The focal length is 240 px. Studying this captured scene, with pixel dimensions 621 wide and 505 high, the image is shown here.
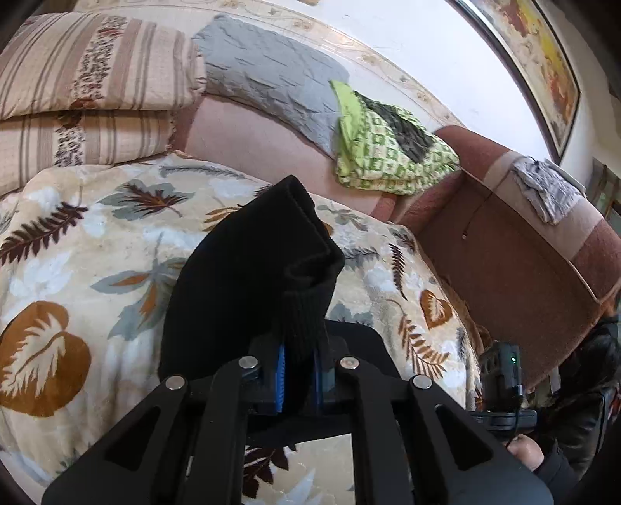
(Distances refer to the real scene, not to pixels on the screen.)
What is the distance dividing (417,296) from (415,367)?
0.227 meters

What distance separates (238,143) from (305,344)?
25.05 inches

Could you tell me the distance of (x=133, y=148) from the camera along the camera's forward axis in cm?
35.6

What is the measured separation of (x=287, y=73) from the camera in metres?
0.536

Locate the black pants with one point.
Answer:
(248, 287)

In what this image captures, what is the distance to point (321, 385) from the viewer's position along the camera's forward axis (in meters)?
0.067

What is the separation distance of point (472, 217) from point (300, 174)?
1.949ft

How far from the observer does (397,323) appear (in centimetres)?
34.9

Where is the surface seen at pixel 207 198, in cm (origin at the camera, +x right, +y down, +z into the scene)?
(-16.7, -10.2, 41.2)

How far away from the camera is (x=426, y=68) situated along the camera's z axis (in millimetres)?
696

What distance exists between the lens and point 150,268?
23.8cm

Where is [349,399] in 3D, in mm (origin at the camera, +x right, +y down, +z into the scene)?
(16, 45, 63)

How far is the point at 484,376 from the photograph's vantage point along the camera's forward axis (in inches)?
8.14

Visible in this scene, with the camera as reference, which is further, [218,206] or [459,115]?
[459,115]

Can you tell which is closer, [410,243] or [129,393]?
[129,393]

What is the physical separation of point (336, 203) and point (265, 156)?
254mm

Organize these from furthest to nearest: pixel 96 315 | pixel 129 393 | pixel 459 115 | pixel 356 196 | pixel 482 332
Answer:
1. pixel 459 115
2. pixel 356 196
3. pixel 482 332
4. pixel 96 315
5. pixel 129 393

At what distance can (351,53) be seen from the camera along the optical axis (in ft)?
2.180
